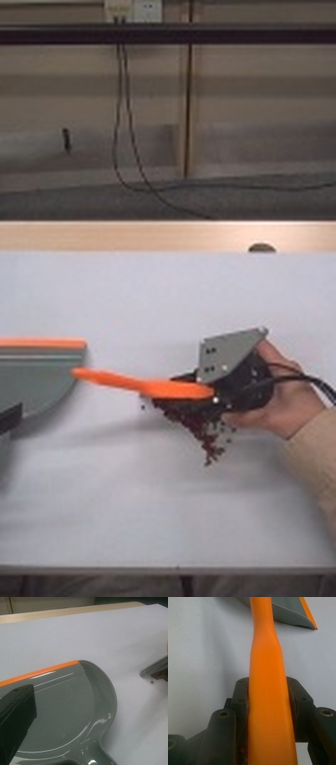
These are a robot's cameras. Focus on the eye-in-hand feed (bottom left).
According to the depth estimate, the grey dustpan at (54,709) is 19cm from the camera.
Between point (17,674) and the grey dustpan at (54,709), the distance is 9cm.
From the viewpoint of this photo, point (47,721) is 18cm away.
